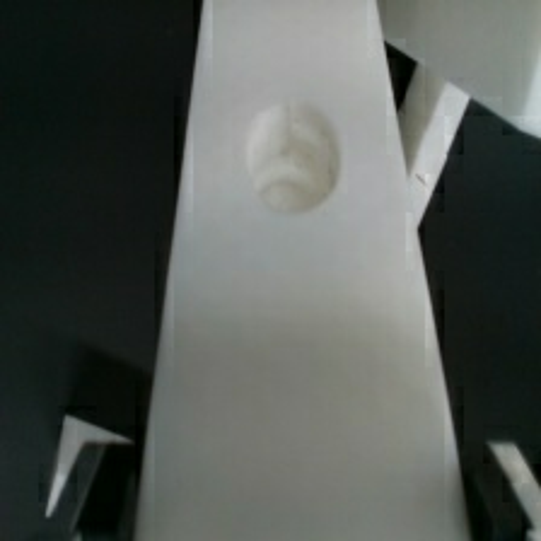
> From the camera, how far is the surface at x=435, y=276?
312 millimeters.
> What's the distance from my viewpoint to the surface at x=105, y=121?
The depth is 211 millimeters.
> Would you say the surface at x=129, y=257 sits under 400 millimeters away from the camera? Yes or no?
Yes
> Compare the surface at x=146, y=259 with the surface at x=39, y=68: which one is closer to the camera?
The surface at x=39, y=68 is nearer.
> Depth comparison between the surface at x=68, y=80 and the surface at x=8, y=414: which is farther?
the surface at x=8, y=414
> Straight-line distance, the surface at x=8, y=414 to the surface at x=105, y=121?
Approximately 125 millimeters.
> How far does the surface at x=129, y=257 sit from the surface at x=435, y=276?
Somewhere around 234 millimeters.
